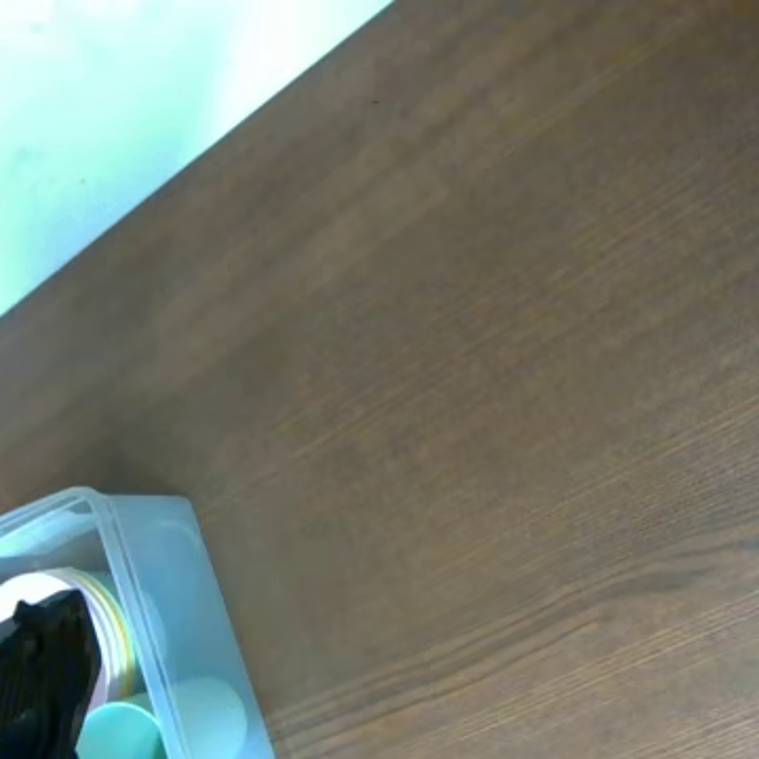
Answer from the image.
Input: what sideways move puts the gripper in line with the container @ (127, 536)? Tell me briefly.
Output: 17.6 cm left, more or less.
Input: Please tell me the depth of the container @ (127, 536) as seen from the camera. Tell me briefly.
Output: Roughly 40.0 cm.
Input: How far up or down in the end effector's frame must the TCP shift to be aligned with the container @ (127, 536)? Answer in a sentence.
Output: Shift 18.0 cm down.
